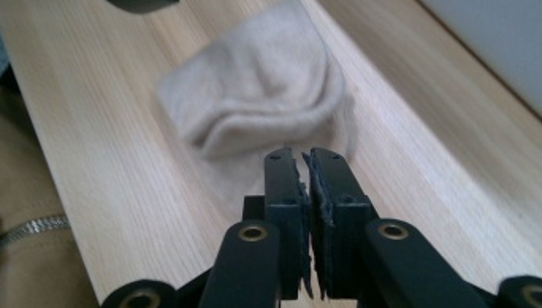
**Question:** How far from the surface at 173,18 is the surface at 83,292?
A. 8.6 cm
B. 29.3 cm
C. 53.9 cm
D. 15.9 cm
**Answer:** D

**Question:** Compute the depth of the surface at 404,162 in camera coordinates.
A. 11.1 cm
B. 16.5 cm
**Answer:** B

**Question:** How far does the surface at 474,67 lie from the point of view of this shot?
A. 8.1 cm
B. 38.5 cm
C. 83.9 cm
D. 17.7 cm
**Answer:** D

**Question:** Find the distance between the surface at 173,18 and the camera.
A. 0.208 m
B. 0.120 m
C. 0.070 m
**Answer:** A

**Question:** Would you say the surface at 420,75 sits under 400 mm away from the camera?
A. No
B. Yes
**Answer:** B

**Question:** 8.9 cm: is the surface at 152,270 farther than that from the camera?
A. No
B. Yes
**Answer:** B

